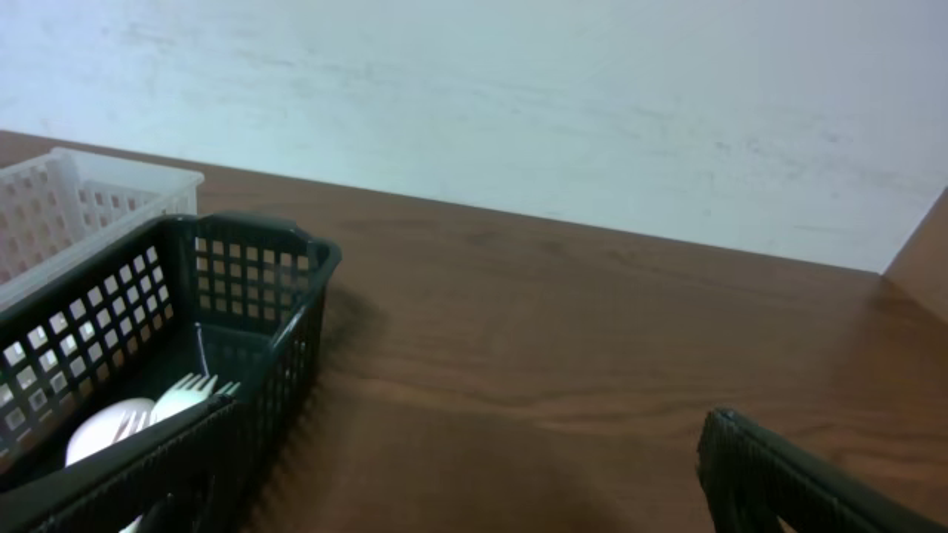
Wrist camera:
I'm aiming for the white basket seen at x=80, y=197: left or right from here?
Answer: Left.
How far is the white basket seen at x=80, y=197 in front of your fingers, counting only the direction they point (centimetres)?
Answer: Roughly 28.4 cm.
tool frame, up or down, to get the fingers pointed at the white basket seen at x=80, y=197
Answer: Down.
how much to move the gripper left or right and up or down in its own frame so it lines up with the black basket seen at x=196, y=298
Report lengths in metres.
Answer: 0.197 m left; 0.093 m down.
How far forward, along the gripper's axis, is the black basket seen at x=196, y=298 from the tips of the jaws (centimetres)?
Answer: Roughly 22.7 cm.
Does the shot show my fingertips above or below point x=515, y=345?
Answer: Below.
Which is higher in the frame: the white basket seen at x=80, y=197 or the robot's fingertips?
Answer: The white basket seen at x=80, y=197.
